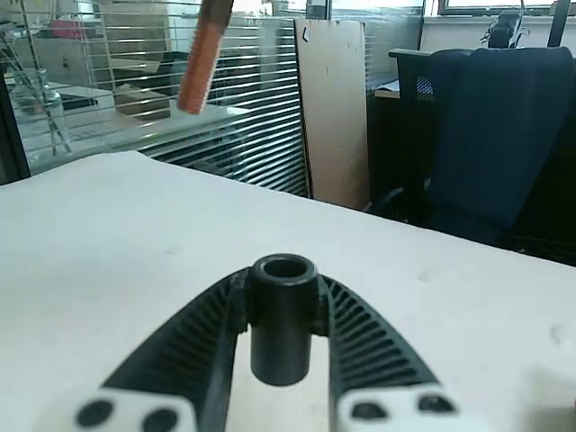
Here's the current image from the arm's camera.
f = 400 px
In real life, the dark sleeve located at (283, 315) is about 1.7 in long.
The width across the dark sleeve located at (283, 315) works out to 0.8 in.
